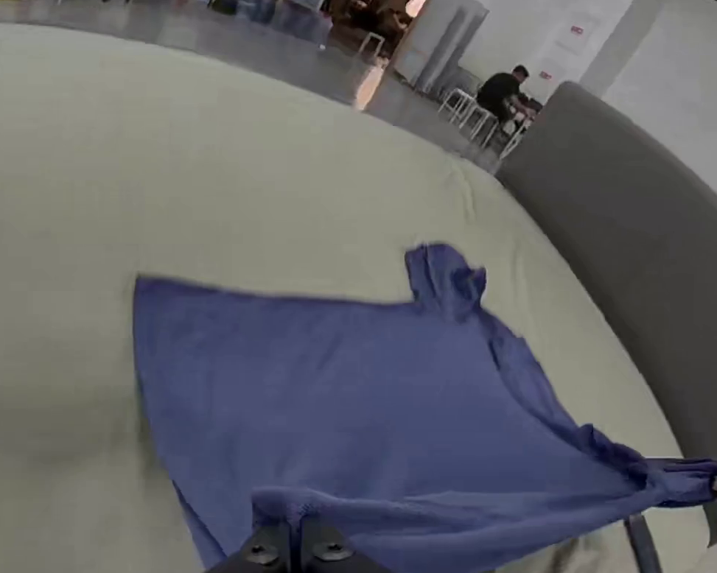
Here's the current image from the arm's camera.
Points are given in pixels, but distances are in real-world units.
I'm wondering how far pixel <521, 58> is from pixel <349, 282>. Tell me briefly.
Pixel <349, 282> and pixel <521, 58> sit about 870.5 centimeters from each other.
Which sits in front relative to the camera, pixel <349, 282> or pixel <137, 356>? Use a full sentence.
Between pixel <349, 282> and pixel <137, 356>, the lens is nearest to pixel <137, 356>.
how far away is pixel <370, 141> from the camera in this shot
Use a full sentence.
Seen from the camera, pixel <370, 141> lies at a depth of 110.9 centimeters.
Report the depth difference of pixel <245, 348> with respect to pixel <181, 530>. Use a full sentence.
Measured from the camera, pixel <245, 348> sits behind pixel <181, 530> by 15.3 centimeters.
